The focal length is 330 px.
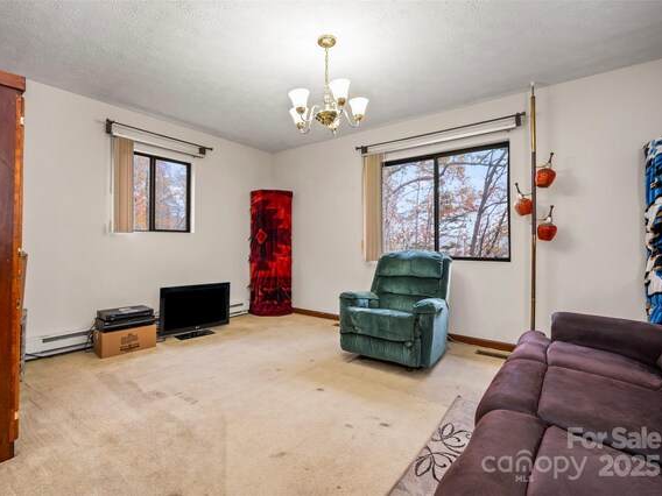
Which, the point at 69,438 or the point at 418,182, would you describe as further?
the point at 418,182

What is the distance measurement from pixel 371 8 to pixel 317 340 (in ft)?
9.83

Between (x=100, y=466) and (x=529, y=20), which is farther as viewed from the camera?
(x=529, y=20)

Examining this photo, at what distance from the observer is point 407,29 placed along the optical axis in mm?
2316

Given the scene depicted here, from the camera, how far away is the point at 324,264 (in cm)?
480

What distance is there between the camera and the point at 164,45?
7.98 feet

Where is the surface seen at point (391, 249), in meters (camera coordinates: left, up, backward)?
(-0.77, -0.02, -4.29)

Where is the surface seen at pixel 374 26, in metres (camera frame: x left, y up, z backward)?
(-0.30, 1.52, -2.26)

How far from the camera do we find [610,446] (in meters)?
1.04

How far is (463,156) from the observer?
12.3ft

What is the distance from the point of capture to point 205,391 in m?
2.31

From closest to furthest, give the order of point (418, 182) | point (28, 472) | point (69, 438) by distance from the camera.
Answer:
1. point (28, 472)
2. point (69, 438)
3. point (418, 182)

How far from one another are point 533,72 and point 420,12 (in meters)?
1.45

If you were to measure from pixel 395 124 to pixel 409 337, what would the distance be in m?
2.71

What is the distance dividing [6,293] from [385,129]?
394 centimetres

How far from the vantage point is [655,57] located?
2.77 metres

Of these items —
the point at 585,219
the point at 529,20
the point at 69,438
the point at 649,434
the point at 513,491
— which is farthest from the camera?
the point at 585,219

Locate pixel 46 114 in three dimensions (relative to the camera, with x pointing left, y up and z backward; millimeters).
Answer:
(2724, 1274, -2989)

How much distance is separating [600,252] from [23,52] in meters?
5.08

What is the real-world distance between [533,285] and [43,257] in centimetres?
457

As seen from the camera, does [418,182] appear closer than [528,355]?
No

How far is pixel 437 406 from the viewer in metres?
2.18

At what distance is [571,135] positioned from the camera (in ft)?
10.3
